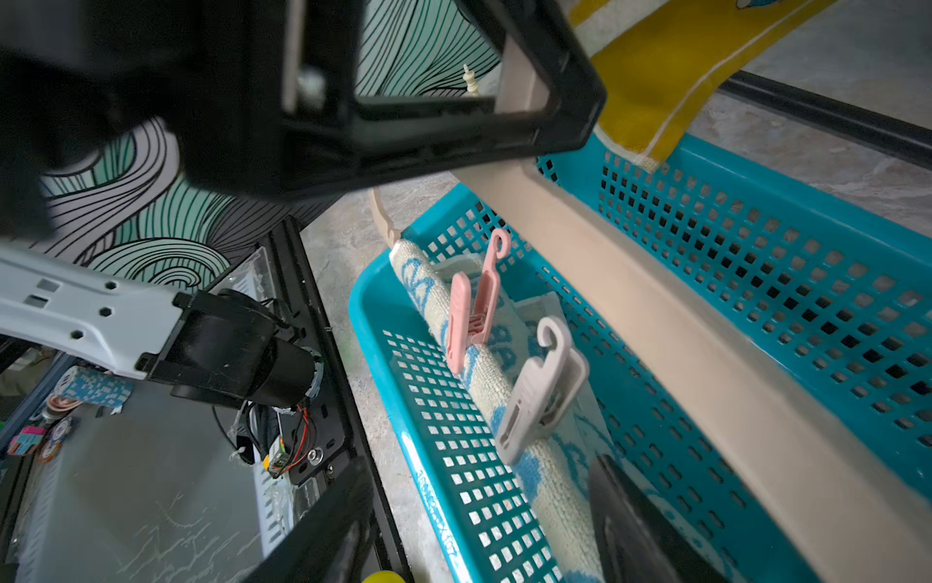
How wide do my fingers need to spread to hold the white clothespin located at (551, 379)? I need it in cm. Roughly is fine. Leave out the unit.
2

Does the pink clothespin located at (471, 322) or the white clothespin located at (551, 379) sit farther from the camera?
pink clothespin

